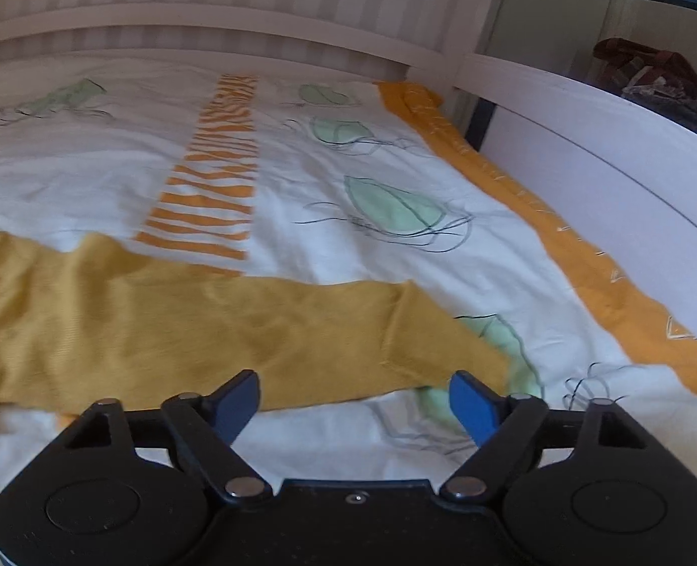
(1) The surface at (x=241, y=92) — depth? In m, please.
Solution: ~0.767 m
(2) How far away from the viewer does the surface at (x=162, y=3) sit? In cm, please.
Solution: ~71.3 cm
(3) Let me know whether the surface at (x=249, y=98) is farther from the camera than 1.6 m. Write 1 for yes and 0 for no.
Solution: 0
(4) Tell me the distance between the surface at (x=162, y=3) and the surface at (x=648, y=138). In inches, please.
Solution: ~44.8 in
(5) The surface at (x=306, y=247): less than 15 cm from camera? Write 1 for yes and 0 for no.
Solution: 0
